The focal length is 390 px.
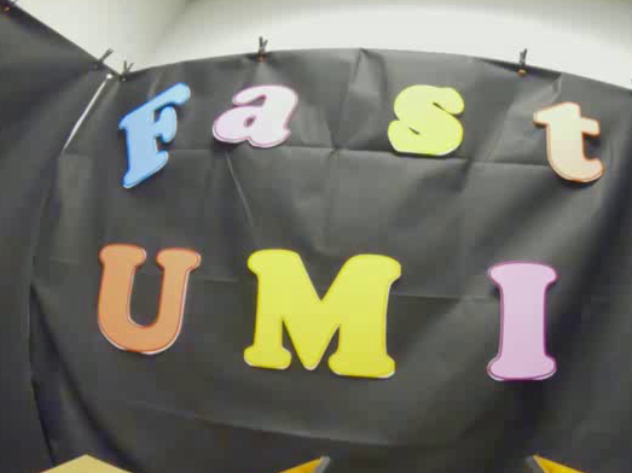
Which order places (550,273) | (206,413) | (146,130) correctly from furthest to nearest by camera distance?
1. (146,130)
2. (206,413)
3. (550,273)

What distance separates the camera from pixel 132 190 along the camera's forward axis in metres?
1.064

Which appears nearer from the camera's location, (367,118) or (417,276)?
(417,276)

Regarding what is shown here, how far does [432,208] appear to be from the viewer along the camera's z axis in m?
0.898

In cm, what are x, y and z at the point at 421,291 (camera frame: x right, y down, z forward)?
(23.5, 14.1, 84.6)

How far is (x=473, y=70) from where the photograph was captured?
960 mm

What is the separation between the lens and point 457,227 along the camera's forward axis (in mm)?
869

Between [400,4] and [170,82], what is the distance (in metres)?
0.809

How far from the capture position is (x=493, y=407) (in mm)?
730

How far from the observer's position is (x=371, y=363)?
2.704ft

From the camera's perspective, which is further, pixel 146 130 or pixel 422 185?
pixel 146 130

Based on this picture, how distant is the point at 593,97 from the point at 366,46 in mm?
696

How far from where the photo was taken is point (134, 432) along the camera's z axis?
2.791 feet

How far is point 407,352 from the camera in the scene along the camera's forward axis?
2.670ft

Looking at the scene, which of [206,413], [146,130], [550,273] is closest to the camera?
[550,273]

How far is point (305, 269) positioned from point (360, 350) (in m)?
0.248

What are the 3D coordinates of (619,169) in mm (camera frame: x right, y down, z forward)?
(758, -240, 778)

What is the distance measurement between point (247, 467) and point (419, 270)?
0.704 meters

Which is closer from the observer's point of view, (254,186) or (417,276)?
(417,276)

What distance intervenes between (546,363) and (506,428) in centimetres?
20.5

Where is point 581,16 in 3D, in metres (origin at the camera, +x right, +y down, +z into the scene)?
(0.832, -1.001, 0.950)

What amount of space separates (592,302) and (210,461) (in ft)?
3.497

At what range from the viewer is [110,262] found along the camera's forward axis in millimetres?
1002
